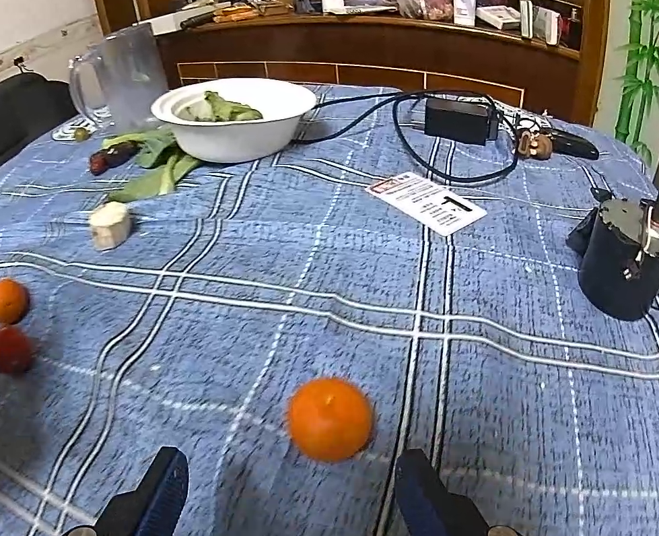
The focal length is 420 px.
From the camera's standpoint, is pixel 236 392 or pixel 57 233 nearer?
pixel 236 392

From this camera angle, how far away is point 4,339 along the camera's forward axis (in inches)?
7.20

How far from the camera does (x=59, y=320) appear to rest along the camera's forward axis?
22.1 cm

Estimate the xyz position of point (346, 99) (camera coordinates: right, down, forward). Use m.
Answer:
(0.025, -0.216, 0.500)

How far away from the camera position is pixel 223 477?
5.77 inches

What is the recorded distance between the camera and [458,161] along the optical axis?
362 mm

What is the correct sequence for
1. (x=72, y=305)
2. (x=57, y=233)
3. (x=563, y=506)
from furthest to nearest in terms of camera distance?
(x=57, y=233)
(x=72, y=305)
(x=563, y=506)

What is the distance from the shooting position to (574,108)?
2.223ft

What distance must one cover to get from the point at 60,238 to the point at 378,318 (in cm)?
26.8

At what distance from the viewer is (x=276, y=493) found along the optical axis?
0.141 metres

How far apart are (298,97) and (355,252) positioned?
20.8 cm

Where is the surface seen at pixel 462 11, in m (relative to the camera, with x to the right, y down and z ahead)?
(0.270, -0.524, 0.684)

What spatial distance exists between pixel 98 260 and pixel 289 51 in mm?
801

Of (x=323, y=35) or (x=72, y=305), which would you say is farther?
(x=323, y=35)

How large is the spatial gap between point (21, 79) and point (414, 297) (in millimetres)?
1479

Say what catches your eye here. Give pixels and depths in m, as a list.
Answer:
- lone orange [331, 427]: 0.144 m

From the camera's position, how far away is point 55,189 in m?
0.386

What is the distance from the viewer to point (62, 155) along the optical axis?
0.467m
